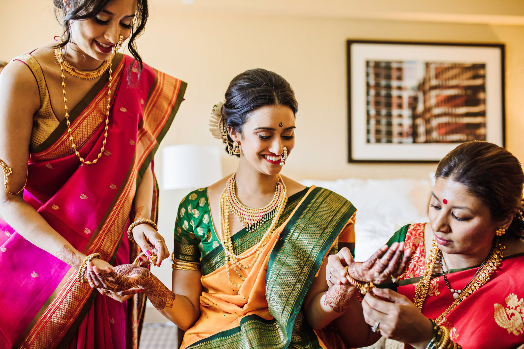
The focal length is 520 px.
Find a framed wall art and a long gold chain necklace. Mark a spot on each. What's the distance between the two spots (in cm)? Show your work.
Framed wall art: at (423, 98), depth ≈ 291.0 cm
Long gold chain necklace: at (67, 114), depth ≈ 129.9 cm
Difference in the image plane ≈ 142.5 cm
Depth difference = 291.0 - 129.9 = 161.1 cm
Distance = √(difference in the image plane² + depth difference²) = √(142.5² + 161.1²) = 215.1 cm
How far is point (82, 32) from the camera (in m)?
1.25
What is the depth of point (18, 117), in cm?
122.6
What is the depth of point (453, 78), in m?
2.92
